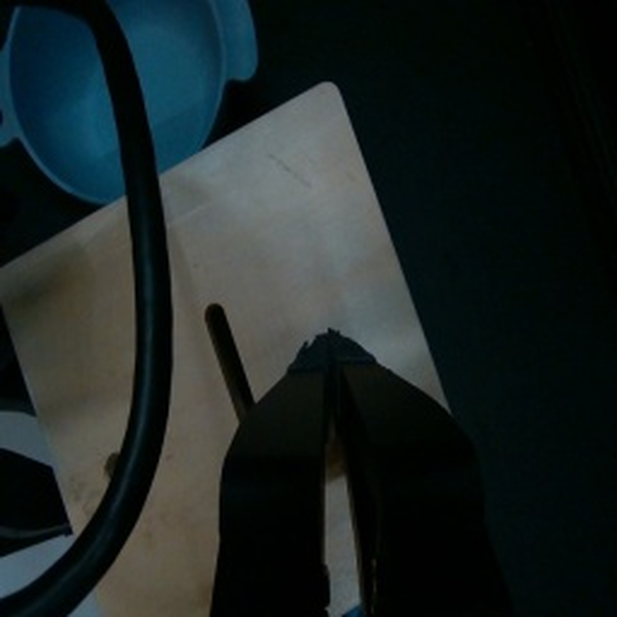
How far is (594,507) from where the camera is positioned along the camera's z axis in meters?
0.258

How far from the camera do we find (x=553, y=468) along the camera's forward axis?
0.848 ft

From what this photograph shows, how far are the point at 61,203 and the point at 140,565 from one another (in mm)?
198

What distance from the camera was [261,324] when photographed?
5.84 inches

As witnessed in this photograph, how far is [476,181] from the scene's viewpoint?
26.6 centimetres

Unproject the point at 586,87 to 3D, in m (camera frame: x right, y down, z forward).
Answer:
(0.190, -0.113, 0.258)

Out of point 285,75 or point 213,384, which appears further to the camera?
point 285,75

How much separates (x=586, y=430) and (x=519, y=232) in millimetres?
113

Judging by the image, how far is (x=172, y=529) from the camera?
0.145 metres

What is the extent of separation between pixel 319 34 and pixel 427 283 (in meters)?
0.152

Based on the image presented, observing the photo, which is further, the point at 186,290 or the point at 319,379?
the point at 186,290

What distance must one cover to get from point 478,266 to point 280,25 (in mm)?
189

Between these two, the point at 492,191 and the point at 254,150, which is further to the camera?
the point at 492,191

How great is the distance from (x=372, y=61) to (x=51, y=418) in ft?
0.819

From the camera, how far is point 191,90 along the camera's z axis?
24.9 cm

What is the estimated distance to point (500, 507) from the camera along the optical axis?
25.6 centimetres

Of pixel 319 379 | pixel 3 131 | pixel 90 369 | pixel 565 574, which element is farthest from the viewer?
pixel 565 574

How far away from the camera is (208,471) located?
0.479 feet

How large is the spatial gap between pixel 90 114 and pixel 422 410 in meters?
0.261

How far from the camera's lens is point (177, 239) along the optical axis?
148 mm

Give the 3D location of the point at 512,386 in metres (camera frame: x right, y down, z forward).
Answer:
(0.139, 0.042, 0.260)

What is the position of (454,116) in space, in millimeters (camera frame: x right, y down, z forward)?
(102, -101, 267)

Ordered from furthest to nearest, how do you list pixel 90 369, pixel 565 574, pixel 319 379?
pixel 565 574 → pixel 90 369 → pixel 319 379
